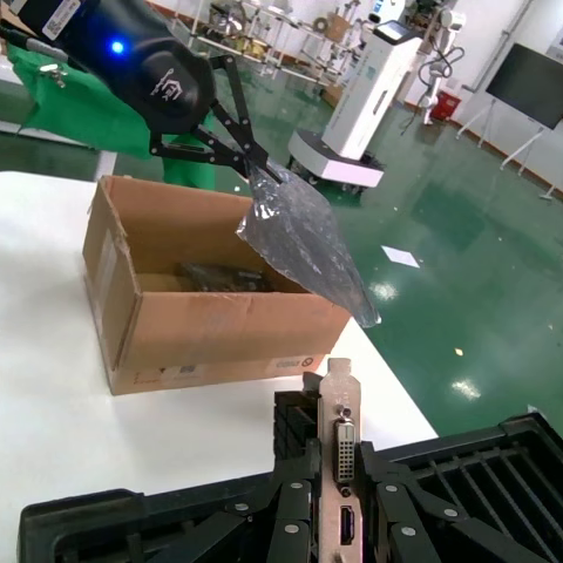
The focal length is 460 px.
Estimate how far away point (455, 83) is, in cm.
714.6
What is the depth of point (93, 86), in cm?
130.9
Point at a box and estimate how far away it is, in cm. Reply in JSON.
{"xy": [167, 337], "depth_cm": 52.3}
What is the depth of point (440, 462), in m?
0.514
